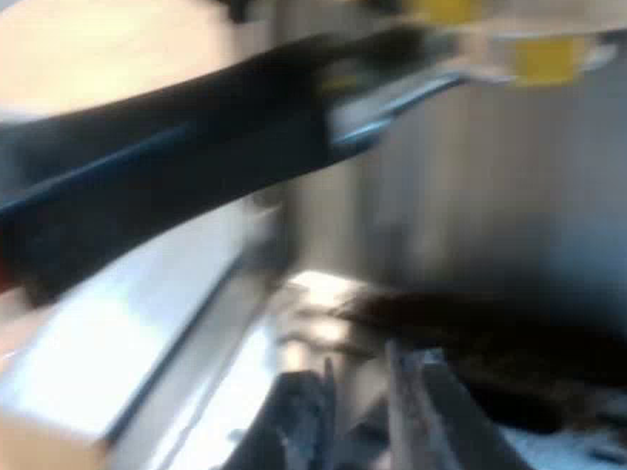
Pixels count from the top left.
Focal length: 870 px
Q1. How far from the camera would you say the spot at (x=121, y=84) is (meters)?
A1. 0.604 m

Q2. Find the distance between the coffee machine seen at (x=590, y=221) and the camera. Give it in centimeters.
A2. 28.7 cm

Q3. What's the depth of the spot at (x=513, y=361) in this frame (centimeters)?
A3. 30.3 cm

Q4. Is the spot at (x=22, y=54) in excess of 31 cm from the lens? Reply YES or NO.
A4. YES

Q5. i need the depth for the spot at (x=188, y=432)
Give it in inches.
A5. 11.2 in

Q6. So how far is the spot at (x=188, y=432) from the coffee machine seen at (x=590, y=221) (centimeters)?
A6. 14.9 cm

